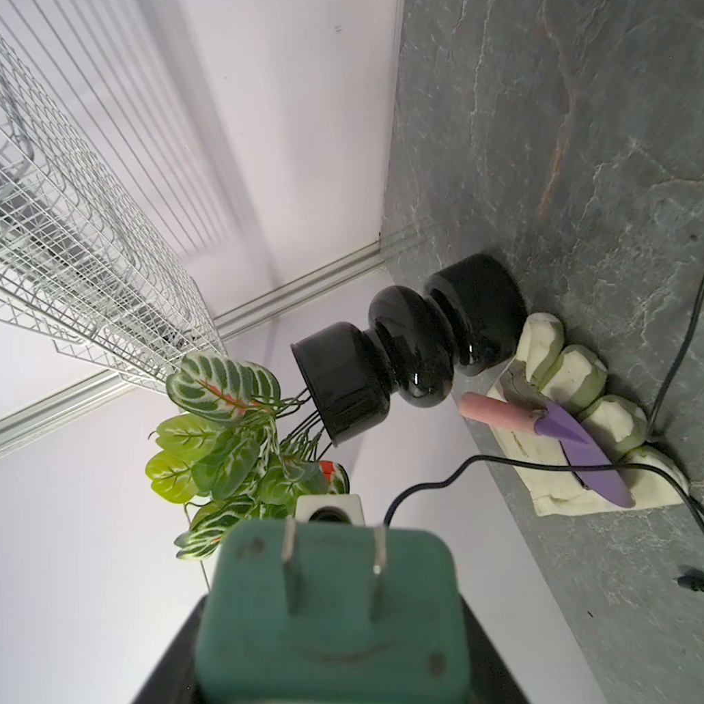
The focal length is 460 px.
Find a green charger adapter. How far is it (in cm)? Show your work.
Location: (330, 641)
Edge pixels: (198, 637), (469, 661)
Apparent size = sqrt((469 - 198)**2 + (661 - 637)**2) = 272 px
Physical size ~ 3.9 cm
Distance = focal length * physical size / apparent size = 460 * 3.9 / 272 = 6.6 cm
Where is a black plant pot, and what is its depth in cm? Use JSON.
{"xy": [440, 331], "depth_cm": 36.8}
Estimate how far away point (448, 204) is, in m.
0.42
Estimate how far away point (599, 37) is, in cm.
20.5
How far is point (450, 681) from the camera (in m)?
0.06
